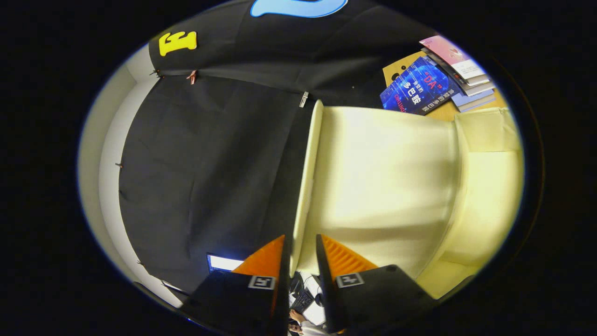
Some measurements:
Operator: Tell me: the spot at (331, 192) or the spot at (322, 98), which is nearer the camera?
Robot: the spot at (331, 192)
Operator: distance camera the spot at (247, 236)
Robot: 26.8 inches
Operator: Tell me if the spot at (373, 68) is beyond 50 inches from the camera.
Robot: no
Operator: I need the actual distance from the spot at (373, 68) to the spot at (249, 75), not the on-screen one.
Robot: 25.9 inches
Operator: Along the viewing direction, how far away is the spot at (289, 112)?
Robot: 29.6 inches
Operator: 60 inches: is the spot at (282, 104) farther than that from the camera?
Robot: no
